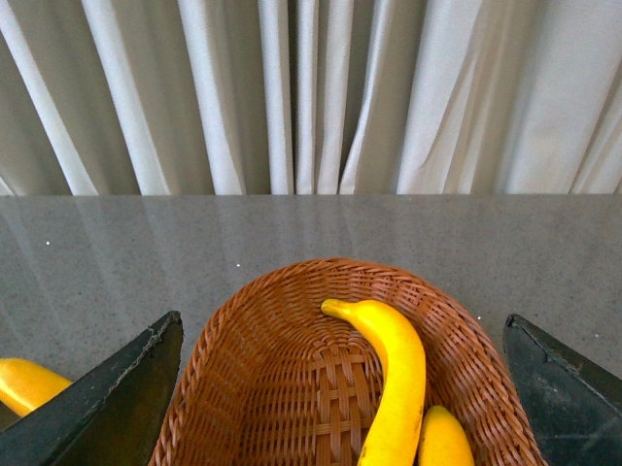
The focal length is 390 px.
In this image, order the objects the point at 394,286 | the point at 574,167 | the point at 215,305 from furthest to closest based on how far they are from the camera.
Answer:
1. the point at 574,167
2. the point at 215,305
3. the point at 394,286

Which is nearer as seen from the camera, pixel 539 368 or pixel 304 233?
pixel 539 368

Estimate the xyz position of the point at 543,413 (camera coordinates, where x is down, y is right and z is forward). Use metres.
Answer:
(0.039, 0.051, 0.084)

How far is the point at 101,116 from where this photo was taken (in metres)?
0.613

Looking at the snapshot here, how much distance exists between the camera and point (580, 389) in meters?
0.074

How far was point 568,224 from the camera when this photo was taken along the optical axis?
1.550 feet

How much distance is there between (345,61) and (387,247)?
0.832 feet

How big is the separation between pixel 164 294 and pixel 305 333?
0.166 metres

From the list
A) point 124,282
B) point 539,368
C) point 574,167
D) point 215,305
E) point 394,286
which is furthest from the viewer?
point 574,167

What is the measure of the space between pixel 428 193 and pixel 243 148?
0.945ft

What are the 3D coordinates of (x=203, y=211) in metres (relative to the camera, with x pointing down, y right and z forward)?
(-0.036, -0.149, 0.536)

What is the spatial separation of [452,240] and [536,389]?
409 millimetres

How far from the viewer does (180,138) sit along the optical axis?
616mm

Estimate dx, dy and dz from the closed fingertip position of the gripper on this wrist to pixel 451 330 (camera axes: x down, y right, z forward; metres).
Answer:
(0.048, 0.098, 0.191)

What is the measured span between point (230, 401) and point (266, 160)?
0.418m

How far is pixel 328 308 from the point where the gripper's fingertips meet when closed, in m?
0.254

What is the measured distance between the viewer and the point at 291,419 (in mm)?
286

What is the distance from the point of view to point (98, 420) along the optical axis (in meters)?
0.066

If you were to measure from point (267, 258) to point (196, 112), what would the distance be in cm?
29.3

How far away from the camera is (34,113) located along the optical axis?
608 millimetres

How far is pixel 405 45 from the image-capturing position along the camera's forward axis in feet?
1.700

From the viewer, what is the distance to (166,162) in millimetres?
611

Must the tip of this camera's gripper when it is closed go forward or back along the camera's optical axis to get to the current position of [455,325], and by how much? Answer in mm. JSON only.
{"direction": "forward", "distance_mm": 189}

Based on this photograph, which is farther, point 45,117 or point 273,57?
point 45,117

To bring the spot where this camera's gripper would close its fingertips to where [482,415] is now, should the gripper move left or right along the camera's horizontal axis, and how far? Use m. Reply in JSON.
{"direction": "right", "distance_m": 0.103}

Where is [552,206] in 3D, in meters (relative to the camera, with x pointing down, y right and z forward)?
(-0.041, 0.315, 0.500)

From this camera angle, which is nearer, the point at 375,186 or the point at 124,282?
the point at 124,282
